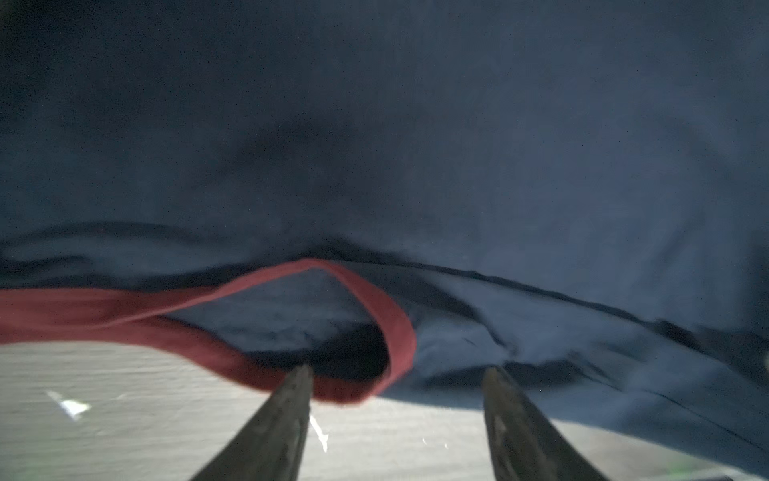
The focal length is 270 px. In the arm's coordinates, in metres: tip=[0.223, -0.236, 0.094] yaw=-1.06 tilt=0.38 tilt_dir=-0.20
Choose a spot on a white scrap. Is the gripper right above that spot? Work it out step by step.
White scrap: pixel (319, 429)
Going straight down, the gripper lands at: (357, 296)
Offset right in the image ≈ -0.028 m
Offset up in the image ≈ -0.092 m
Image right, in the arm's axes = (cos(yaw), sin(yaw)) = (cos(-1.06), sin(-1.06)) = (0.489, -0.872)
Image up, in the arm's axes = (-sin(yaw), cos(yaw)) = (0.872, 0.489)
Move = offset right × image right + offset up × image up = -0.028 × (0.489, -0.872) + (-0.092) × (0.872, 0.489) = (-0.094, -0.021) m
Goal = tip + move = (0.223, -0.236) + (-0.094, -0.021) = (0.129, -0.257) m
Length of the move = √((-0.094)² + (-0.021)²) = 0.096 m
Lined up (within 0.02 m)? 0.096 ≥ 0.02, so no
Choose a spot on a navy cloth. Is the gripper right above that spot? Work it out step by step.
Navy cloth: pixel (519, 157)
Going straight down, the gripper lands at: (357, 296)
Offset right in the image ≈ 0.100 m
Offset up in the image ≈ 0.079 m
Image right, in the arm's axes = (cos(yaw), sin(yaw)) = (cos(-1.06), sin(-1.06)) = (0.489, -0.872)
Image up, in the arm's axes = (-sin(yaw), cos(yaw)) = (0.872, 0.489)
Move = offset right × image right + offset up × image up = 0.100 × (0.489, -0.872) + 0.079 × (0.872, 0.489) = (0.118, -0.049) m
Goal = tip + move = (0.223, -0.236) + (0.118, -0.049) = (0.341, -0.285) m
Length of the move = √(0.118² + (-0.049)²) = 0.128 m
Lined up (within 0.02 m)? 0.128 ≥ 0.02, so no
